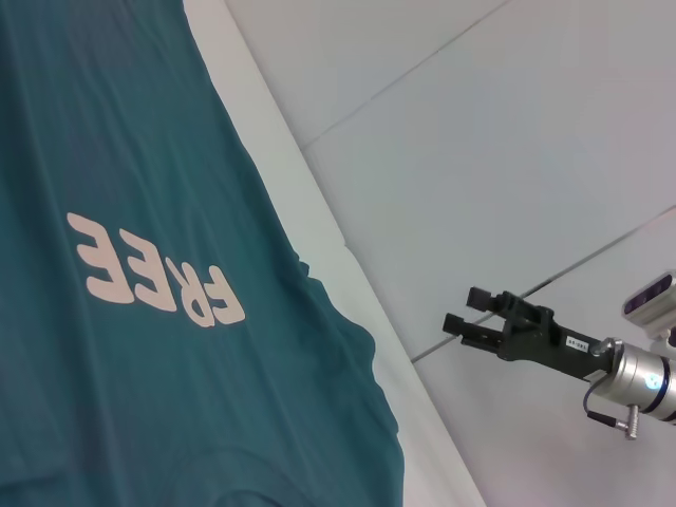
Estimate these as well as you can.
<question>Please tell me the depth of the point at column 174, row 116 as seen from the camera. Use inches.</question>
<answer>About 22.8 in from the camera.</answer>
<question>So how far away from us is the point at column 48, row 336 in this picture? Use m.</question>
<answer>0.278 m or so.</answer>
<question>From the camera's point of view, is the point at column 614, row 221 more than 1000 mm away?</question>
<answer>No</answer>
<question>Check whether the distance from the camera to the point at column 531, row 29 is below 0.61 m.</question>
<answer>No</answer>
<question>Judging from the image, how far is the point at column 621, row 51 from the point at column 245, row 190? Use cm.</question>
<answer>Around 56.1 cm.</answer>
